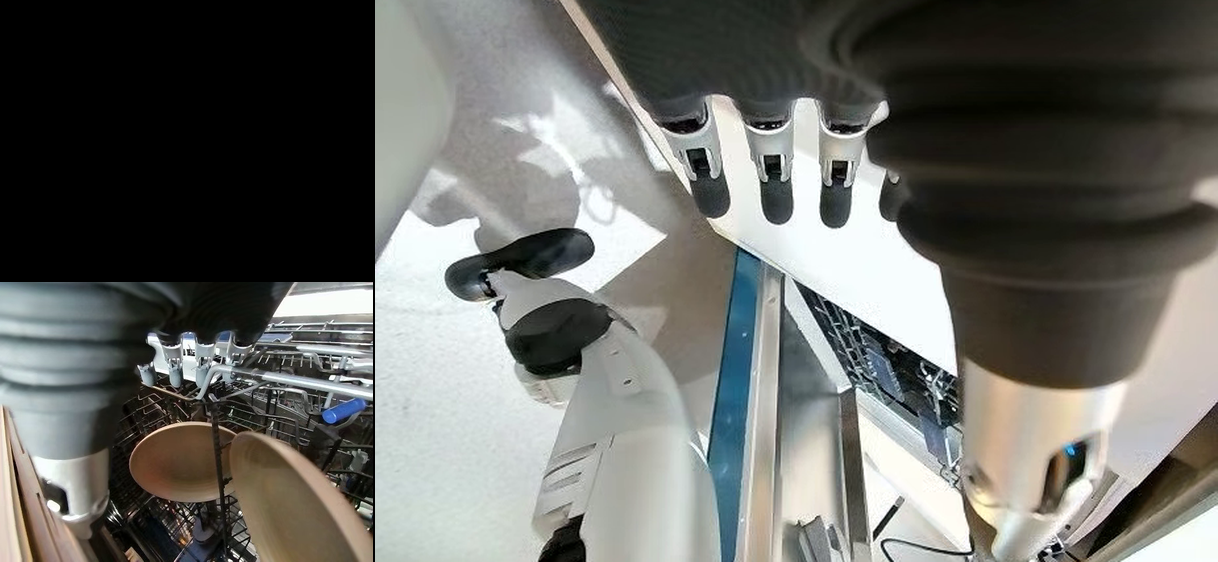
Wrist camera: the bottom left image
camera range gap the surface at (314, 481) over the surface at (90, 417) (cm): 3.5
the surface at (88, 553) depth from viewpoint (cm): 11.9
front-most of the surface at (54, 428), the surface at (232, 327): surface at (54, 428)
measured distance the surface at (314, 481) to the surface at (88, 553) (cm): 14.1
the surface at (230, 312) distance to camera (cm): 7.1
